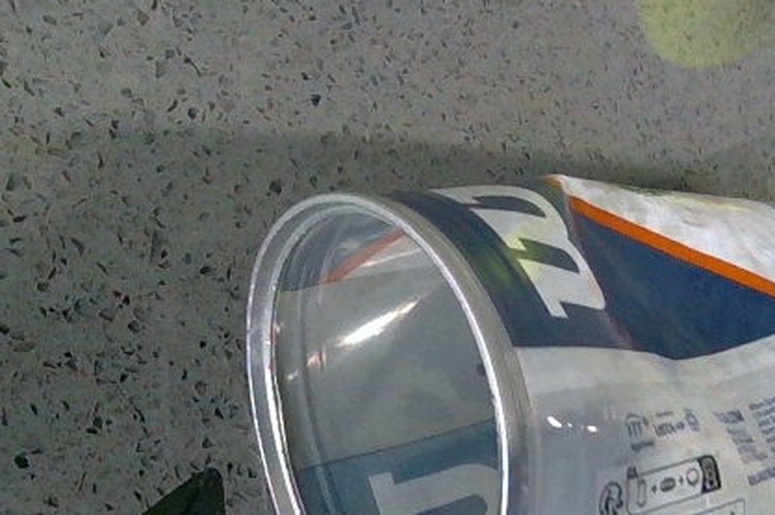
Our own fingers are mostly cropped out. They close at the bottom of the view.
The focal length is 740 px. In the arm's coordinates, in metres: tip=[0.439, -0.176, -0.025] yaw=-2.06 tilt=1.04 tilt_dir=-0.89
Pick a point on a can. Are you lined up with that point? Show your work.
Can: at (547, 401)
Spot straight below the gripper: (517, 503)
Error right in the picture ~ 0.002 m
Error up in the picture ~ 0.015 m
Picture right, in the arm's axes = (cos(yaw), sin(yaw)) = (cos(-2.06), sin(-2.06)) = (-0.470, -0.883)
Picture up, in the arm's axes = (-sin(yaw), cos(yaw)) = (0.883, -0.470)
Move = error right * picture right + error up * picture up = 0.002 * (-0.470, -0.883) + 0.015 * (0.883, -0.470) = (0.012, -0.009) m
Target = tip + move = (0.439, -0.176) + (0.012, -0.009) = (0.451, -0.185) m
Distance to move = sqrt(0.012**2 + (-0.009)**2) = 0.015 m
Lined up (within 0.02 m)? 0.015 < 0.02, so yes
